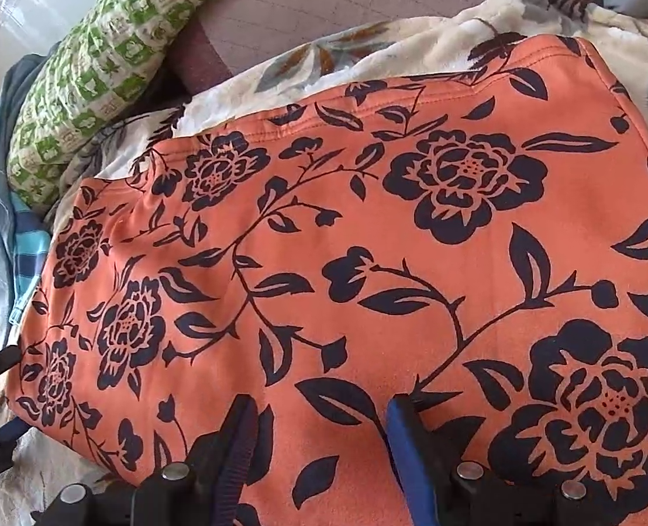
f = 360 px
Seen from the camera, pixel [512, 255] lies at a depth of 12.8 centimetres.
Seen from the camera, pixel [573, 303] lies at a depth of 10.8 centimetres.
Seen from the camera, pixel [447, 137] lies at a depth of 18.0 centimetres.
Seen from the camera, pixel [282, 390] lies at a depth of 14.2 centimetres.
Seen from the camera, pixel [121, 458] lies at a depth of 14.9 centimetres.
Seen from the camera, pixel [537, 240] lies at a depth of 12.5 centimetres.
